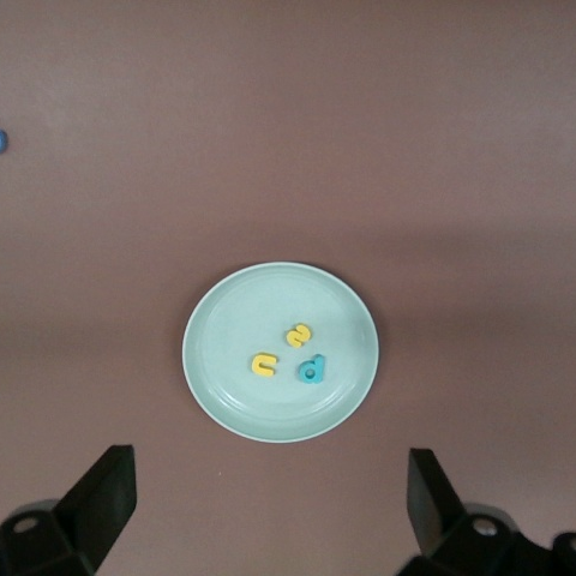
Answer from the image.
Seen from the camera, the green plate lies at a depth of 48.1 centimetres.
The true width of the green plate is 19.9 centimetres.
